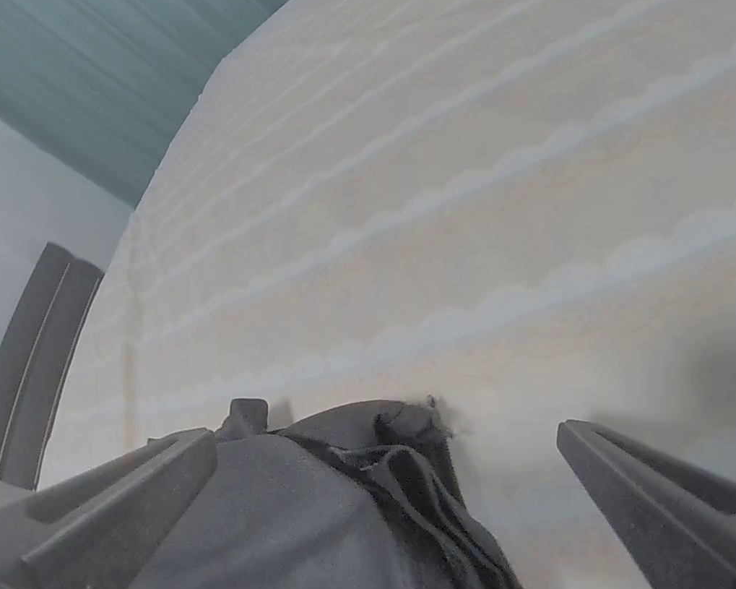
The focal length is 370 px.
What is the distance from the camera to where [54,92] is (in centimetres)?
136.0

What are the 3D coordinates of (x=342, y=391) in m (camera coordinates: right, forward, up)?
(-0.013, 0.188, -0.049)

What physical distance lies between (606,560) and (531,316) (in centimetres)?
9.1

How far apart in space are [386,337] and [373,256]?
0.169 ft

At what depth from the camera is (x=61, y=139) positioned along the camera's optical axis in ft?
5.227

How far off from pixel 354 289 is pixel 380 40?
11.69 inches

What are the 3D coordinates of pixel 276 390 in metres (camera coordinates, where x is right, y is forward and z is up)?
(-0.054, 0.218, -0.057)

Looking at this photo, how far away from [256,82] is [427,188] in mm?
537

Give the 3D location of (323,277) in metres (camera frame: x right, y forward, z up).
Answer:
(-0.027, 0.232, 0.010)

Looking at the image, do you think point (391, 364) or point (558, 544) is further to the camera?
point (391, 364)

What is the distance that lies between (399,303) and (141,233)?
597mm

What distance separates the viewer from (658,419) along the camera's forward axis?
10.0 cm

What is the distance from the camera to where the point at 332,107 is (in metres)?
0.332

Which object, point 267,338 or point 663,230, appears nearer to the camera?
point 663,230

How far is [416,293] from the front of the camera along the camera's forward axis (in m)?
0.183

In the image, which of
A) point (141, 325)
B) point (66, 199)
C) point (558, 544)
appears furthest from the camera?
point (66, 199)

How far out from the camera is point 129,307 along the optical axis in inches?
17.77

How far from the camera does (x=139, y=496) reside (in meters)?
0.064

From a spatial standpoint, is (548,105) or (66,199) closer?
(548,105)

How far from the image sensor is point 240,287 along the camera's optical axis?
291 mm

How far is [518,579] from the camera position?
0.106 meters

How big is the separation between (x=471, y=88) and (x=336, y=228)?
13.1 centimetres

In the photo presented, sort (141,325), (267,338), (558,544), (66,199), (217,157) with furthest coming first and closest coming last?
1. (66,199)
2. (217,157)
3. (141,325)
4. (267,338)
5. (558,544)
